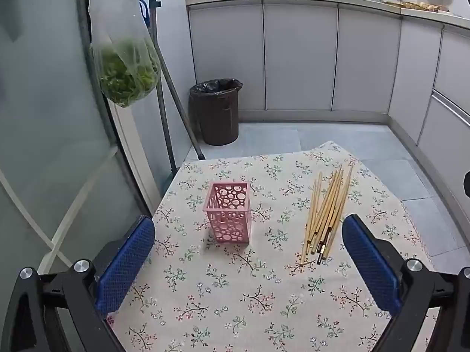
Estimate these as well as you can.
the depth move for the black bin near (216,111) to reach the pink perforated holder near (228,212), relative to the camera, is closer
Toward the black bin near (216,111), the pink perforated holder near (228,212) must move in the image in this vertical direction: up.
